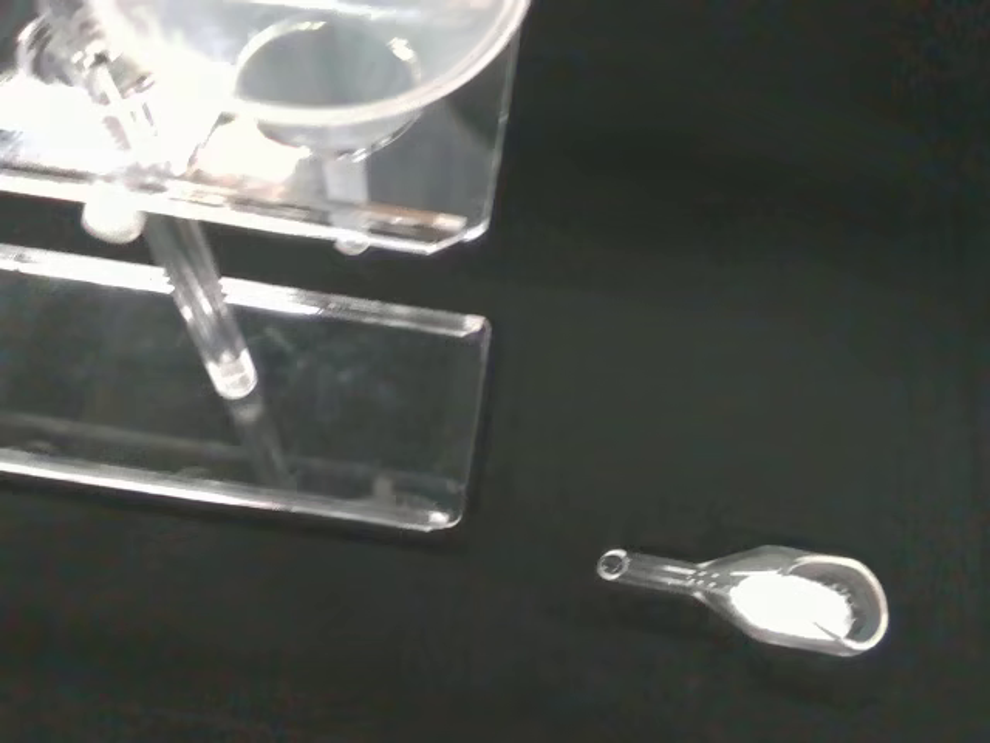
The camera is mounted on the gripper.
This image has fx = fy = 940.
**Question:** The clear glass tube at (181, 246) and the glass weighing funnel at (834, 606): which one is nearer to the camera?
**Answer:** the clear glass tube

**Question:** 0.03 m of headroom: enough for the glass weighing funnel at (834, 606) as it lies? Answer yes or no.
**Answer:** yes

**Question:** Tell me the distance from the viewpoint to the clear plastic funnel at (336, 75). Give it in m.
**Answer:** 0.220 m

